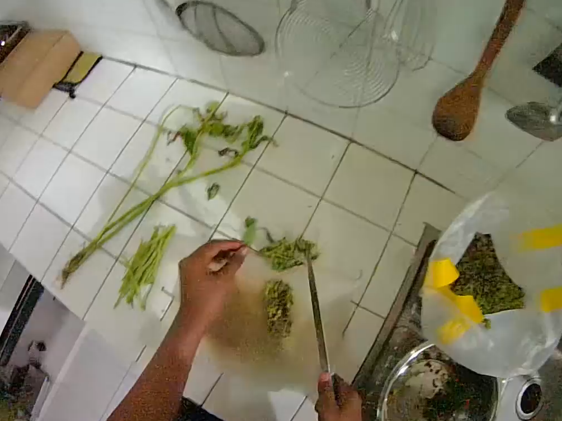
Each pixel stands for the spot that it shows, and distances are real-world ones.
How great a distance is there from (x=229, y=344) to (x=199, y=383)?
9.7 centimetres

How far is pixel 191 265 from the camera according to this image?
48.2cm

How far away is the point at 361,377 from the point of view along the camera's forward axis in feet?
1.820

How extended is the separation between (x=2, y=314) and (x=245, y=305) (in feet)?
3.002

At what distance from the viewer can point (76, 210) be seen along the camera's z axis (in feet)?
2.267

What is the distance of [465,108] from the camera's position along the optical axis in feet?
1.461

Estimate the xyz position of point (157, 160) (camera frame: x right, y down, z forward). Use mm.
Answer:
(-270, -114, 727)

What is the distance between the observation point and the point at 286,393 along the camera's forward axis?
551mm

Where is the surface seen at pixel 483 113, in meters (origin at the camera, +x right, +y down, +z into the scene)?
(0.297, -0.142, 0.424)

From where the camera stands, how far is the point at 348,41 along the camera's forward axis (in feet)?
1.554

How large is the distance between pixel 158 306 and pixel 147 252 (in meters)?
0.111

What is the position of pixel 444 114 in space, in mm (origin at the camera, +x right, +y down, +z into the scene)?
(262, -151, 488)

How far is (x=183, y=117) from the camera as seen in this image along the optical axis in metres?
0.766

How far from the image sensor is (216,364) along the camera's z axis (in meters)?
0.567

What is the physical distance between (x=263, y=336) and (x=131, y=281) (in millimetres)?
284

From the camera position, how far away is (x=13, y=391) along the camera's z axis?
992 millimetres

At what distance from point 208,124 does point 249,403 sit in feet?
1.936
